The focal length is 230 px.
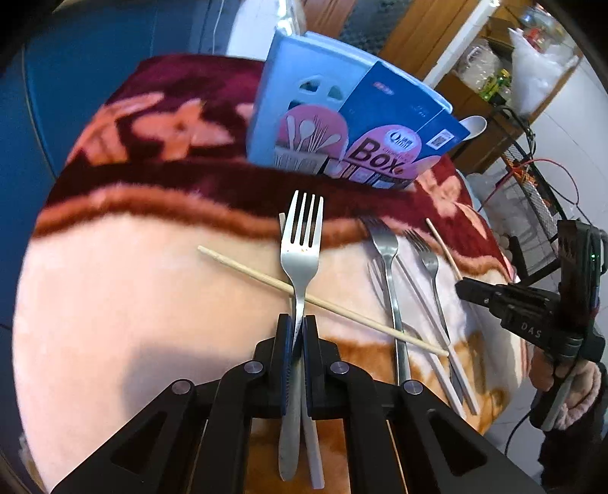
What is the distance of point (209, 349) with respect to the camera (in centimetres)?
10.9

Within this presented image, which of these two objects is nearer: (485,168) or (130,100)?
(130,100)

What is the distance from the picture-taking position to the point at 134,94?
0.570ft

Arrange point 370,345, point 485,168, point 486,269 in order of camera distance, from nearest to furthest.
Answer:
point 370,345
point 486,269
point 485,168

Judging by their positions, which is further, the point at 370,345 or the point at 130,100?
the point at 130,100

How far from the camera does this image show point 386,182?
0.211 meters

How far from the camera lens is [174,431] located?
0.147ft

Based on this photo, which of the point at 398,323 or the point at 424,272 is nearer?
the point at 398,323

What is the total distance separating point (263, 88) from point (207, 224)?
10.6 centimetres

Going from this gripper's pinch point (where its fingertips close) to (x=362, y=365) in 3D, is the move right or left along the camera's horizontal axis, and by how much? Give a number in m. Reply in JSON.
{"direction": "right", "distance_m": 0.039}

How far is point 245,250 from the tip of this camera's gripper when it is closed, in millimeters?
52

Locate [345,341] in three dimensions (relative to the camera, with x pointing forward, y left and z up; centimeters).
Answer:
(13.5, -2.8, -5.0)

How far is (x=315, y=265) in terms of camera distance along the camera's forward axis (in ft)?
0.446

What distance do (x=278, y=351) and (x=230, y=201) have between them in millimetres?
106

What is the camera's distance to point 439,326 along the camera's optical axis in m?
0.160

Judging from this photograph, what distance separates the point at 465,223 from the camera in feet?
0.862

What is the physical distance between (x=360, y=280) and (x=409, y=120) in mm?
124

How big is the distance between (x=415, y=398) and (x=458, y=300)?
17.6 centimetres

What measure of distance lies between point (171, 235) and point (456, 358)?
9.11 inches

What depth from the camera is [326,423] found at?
0.358 ft

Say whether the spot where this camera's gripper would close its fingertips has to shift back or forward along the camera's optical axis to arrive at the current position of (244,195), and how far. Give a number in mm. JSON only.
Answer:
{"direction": "forward", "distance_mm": 27}

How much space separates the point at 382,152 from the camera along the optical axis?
16.7cm

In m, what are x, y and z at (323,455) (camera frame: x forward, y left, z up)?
(0.099, -0.014, -0.111)

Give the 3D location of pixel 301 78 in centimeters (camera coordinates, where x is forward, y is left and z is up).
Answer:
(11.6, -0.2, 11.5)

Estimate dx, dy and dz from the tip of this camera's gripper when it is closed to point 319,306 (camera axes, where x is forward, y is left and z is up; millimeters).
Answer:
(6, -12, 8)

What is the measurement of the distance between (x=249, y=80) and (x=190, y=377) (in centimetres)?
34.5

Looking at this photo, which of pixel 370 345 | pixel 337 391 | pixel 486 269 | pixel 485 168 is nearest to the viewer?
pixel 337 391
